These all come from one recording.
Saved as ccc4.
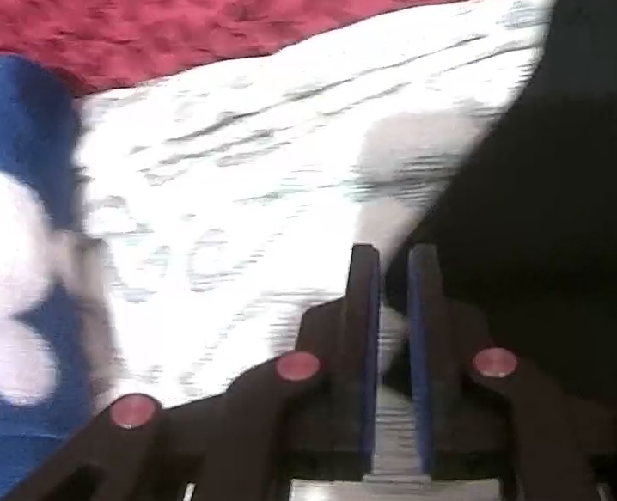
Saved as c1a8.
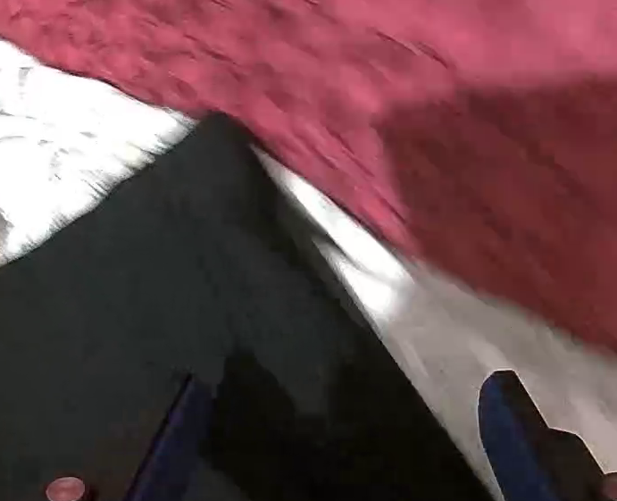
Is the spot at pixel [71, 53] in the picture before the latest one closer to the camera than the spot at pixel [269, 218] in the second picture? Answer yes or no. No
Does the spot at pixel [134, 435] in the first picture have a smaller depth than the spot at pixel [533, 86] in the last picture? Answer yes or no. Yes
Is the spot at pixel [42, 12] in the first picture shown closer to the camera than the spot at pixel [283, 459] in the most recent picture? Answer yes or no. No
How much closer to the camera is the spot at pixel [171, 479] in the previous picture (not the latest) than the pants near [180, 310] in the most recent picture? 9 cm
